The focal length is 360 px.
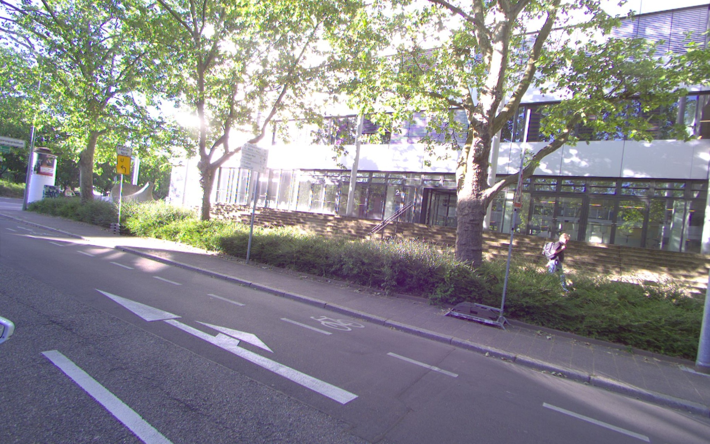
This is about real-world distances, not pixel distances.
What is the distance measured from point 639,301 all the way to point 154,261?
11963 millimetres

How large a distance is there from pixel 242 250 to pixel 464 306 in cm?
740

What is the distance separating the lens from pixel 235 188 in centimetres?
3294

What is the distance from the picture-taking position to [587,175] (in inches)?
704

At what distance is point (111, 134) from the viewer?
2138 centimetres

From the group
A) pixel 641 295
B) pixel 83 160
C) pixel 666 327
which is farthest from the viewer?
pixel 83 160

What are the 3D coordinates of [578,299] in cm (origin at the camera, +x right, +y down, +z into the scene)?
(484, 141, 797)

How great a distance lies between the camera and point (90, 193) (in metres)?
19.3

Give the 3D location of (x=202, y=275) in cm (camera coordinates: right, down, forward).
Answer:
(-402, 108, 951)

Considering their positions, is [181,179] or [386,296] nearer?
[386,296]

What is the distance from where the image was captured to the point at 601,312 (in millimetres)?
6976

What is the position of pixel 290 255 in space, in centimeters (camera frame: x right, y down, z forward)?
(-197, 66, 1085)

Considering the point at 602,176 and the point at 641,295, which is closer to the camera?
the point at 641,295

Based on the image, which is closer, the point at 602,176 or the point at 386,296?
the point at 386,296

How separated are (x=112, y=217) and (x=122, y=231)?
160 centimetres

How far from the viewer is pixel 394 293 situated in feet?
29.0

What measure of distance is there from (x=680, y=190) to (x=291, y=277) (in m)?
17.9

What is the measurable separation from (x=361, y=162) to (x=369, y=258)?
1589 centimetres

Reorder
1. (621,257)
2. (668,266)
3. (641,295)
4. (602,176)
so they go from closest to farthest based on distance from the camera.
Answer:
(641,295) → (668,266) → (621,257) → (602,176)

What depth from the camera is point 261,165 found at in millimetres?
11312

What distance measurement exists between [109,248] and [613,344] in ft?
45.8

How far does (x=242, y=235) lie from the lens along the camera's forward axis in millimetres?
12484

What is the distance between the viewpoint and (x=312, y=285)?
9.27 meters
